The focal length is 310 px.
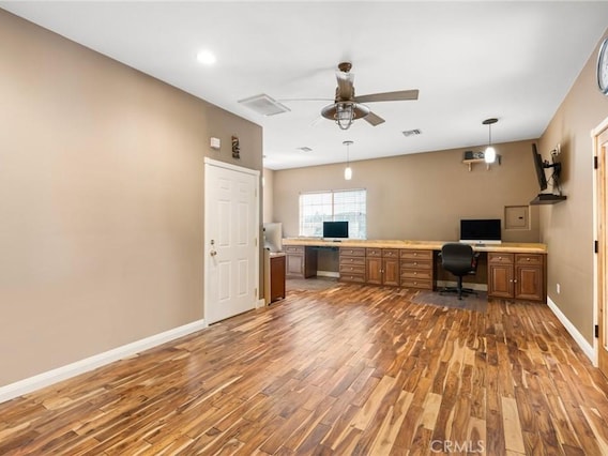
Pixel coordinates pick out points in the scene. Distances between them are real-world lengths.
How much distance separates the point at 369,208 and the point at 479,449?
5.87 m

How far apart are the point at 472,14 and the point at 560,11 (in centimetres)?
65

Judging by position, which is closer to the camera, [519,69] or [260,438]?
[260,438]

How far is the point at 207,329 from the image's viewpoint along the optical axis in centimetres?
383

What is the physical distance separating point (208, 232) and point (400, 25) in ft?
9.91

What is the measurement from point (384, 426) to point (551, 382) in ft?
5.13

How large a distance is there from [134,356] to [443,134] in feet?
18.1

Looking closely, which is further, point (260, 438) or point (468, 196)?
point (468, 196)

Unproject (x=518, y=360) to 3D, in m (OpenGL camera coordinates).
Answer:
(2.01, -1.24, -2.87)

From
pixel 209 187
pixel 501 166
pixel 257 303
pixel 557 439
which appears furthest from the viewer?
pixel 501 166

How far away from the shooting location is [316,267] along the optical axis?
787 cm

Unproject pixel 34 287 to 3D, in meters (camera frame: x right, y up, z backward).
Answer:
(-2.11, -0.47, -2.46)

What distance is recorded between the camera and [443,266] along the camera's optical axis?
532 cm

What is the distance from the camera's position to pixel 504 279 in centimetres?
522

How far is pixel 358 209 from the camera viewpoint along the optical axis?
7516mm

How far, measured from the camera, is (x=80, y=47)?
2.75 meters

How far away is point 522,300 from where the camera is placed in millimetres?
5084

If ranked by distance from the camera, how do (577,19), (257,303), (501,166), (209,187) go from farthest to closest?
(501,166) → (257,303) → (209,187) → (577,19)

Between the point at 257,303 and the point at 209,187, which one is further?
the point at 257,303

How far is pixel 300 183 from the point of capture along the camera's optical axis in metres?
8.31

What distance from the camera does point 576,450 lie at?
1.71 metres

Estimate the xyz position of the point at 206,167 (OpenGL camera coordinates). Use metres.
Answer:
(-1.24, 0.77, -3.93)

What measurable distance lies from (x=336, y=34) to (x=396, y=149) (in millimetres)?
4177
